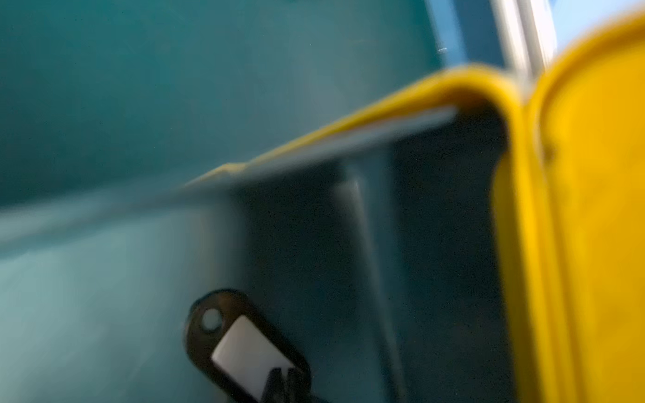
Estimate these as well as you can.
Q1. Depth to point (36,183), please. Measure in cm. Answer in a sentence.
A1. The camera sees point (36,183) at a depth of 11.5 cm.

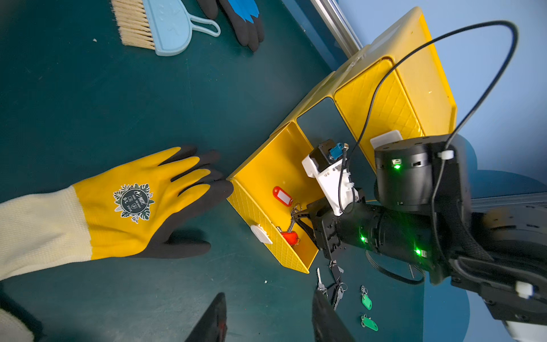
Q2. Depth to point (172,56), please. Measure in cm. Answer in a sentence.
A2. The camera sees point (172,56) at a depth of 28.7 cm.

